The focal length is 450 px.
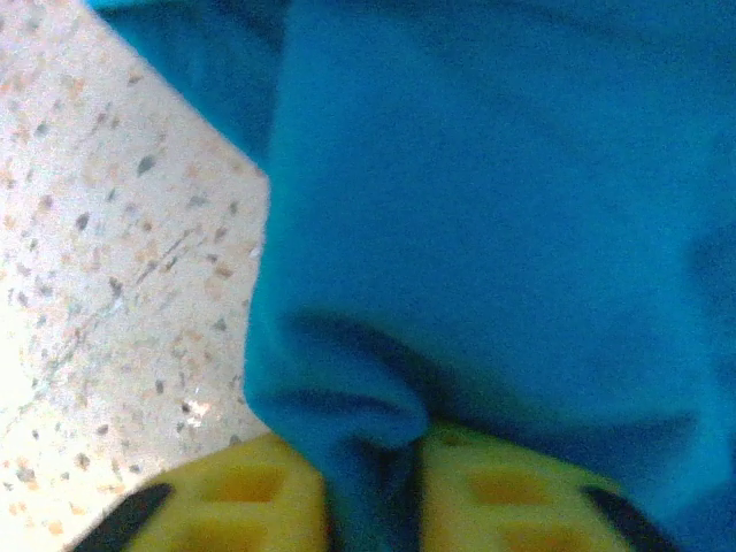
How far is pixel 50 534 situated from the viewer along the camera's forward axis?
10.2 centimetres

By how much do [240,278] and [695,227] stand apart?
87mm

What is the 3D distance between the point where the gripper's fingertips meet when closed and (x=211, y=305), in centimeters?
4.4

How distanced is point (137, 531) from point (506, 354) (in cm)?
6.1

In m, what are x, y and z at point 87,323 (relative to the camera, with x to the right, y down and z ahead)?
(-0.061, 0.010, 0.096)

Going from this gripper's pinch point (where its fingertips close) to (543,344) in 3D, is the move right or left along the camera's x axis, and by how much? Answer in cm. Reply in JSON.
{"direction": "right", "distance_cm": 3.0}

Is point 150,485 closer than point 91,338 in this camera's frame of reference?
Yes

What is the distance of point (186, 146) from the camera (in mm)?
91

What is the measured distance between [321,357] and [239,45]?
61 mm

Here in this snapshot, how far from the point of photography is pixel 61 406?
0.324 feet

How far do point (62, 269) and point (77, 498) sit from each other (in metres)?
0.052

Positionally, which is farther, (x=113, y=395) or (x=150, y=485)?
(x=113, y=395)

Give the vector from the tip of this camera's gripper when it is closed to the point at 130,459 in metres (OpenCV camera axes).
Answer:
(-0.054, 0.007, 0.006)

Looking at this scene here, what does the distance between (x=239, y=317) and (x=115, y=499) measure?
0.052 meters

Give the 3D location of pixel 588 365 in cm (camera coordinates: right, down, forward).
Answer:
(3.9, 1.6, 8.0)

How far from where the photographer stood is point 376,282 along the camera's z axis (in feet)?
0.257

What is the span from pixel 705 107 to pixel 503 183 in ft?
0.125

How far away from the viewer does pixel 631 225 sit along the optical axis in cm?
8.0

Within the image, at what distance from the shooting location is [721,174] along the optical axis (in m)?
0.080

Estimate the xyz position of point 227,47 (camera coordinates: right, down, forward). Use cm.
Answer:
(-2.7, -4.4, 8.6)

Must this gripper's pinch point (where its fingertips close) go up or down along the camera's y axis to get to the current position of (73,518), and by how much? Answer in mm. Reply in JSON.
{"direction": "down", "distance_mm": 21}

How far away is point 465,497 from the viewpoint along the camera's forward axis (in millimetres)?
61

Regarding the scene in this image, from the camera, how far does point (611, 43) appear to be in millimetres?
80

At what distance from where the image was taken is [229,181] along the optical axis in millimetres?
91
